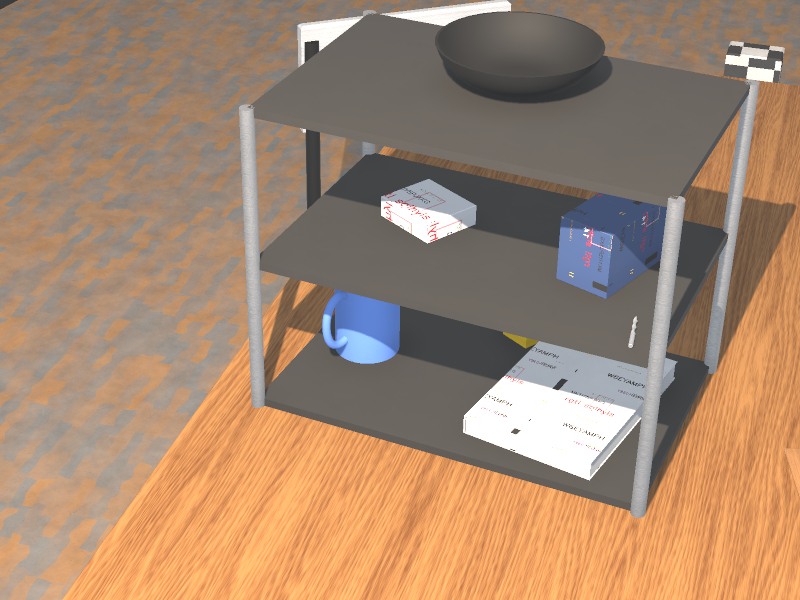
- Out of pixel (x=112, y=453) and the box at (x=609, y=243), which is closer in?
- It looks like the box at (x=609, y=243) is nearer.
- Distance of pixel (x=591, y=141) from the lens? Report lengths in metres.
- 1.57 metres from the camera.
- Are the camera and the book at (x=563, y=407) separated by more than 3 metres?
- No.
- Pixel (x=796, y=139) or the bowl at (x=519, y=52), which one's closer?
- It's the bowl at (x=519, y=52).
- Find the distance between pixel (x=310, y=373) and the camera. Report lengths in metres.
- About 1.87 metres from the camera.
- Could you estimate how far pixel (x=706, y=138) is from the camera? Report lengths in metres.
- I'd estimate 1.58 metres.
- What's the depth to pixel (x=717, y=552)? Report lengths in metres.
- It's roughly 1.62 metres from the lens.
